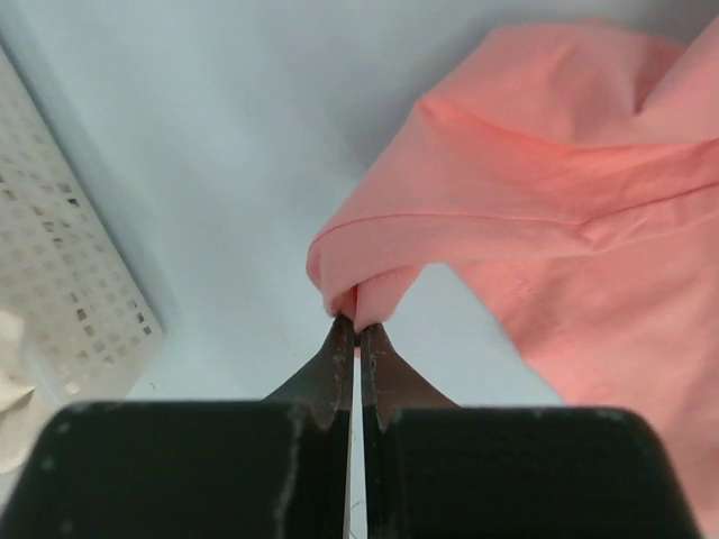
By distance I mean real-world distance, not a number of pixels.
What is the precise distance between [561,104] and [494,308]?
10.6 cm

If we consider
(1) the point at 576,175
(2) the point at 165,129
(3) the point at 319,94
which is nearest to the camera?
(1) the point at 576,175

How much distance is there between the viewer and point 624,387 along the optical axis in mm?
232

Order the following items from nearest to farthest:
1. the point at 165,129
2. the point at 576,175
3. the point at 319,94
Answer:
the point at 576,175
the point at 319,94
the point at 165,129

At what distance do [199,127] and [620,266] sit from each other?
241mm

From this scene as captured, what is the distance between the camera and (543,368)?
0.785 ft

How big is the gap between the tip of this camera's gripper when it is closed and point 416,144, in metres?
0.091

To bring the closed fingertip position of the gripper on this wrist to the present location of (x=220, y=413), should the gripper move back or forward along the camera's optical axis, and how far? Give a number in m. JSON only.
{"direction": "back", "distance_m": 0.115}

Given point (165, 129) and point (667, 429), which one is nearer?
point (667, 429)

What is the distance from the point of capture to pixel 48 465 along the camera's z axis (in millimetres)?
32

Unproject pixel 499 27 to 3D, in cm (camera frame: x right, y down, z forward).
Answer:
(6.1, -10.4, 19.1)

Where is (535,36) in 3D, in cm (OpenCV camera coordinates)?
(7.4, -9.6, 18.3)

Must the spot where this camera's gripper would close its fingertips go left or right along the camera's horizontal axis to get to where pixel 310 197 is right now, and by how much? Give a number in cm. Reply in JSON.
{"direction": "left", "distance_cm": 2.6}

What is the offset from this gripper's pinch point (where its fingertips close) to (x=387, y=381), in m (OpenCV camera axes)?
(0.007, 0.006, -0.061)

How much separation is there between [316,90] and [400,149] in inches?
2.56

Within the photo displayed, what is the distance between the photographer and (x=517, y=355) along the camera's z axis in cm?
24.6

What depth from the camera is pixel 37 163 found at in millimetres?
261

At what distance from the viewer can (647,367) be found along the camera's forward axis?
22.5 cm

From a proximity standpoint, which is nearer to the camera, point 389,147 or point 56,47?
point 389,147

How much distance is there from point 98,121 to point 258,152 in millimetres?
113

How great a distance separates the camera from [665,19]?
173mm

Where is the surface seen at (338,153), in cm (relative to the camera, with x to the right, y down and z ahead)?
(-1.1, -6.1, 23.8)

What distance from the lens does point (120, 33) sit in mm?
250

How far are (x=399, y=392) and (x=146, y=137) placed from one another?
0.837 feet

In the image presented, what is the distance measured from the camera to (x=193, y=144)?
262 millimetres

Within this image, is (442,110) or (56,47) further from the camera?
(56,47)

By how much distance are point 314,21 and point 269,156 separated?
0.073 metres
